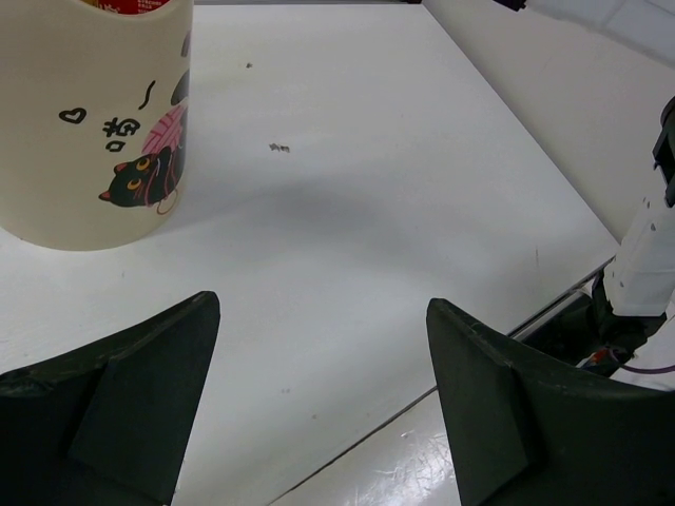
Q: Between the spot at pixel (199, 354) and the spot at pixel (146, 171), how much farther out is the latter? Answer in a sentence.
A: From the camera, the spot at pixel (146, 171) is more distant than the spot at pixel (199, 354) by 24.3 centimetres.
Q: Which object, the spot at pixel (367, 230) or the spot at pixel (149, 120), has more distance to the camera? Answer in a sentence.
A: Depth comparison of the spot at pixel (367, 230) and the spot at pixel (149, 120): the farther is the spot at pixel (367, 230).
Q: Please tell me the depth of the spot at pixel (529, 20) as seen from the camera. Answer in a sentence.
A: The camera sees the spot at pixel (529, 20) at a depth of 80.6 centimetres.
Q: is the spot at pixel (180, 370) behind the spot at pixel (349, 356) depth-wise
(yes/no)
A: no
